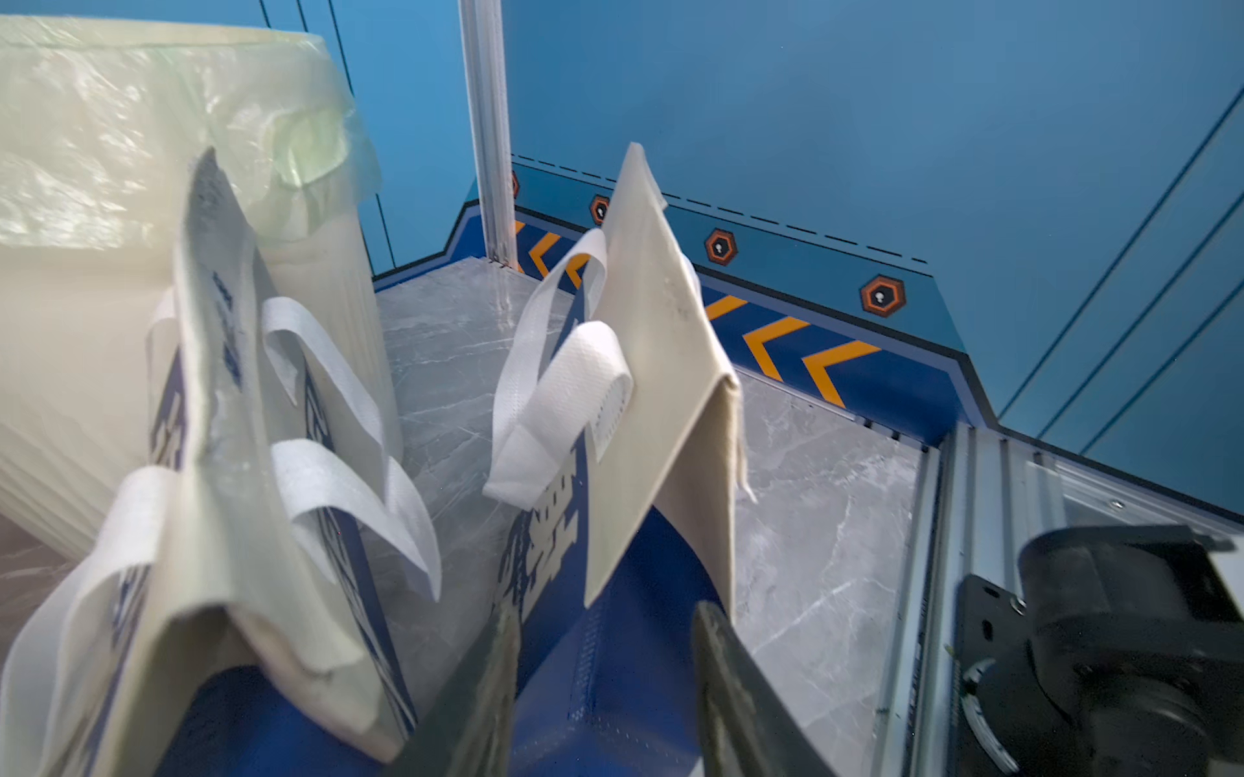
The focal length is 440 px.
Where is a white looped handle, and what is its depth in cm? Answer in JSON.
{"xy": [546, 406], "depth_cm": 16.1}
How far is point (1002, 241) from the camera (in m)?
0.41
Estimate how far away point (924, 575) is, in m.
0.35
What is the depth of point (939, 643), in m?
0.31
